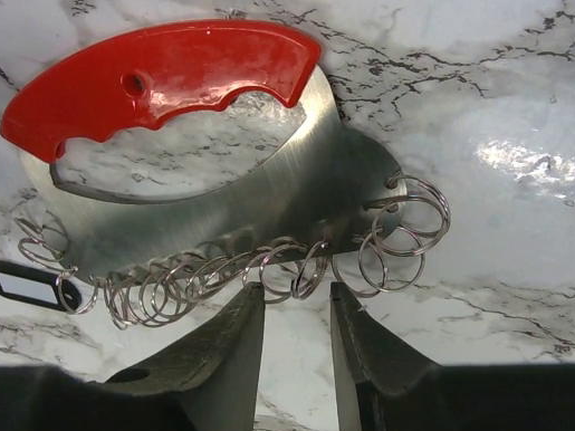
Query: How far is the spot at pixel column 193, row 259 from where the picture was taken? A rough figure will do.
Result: around 18 cm
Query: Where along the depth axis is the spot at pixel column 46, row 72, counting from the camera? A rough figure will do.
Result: around 15 cm
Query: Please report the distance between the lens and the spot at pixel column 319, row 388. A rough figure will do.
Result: around 20 cm
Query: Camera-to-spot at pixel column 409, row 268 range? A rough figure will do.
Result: around 16 cm
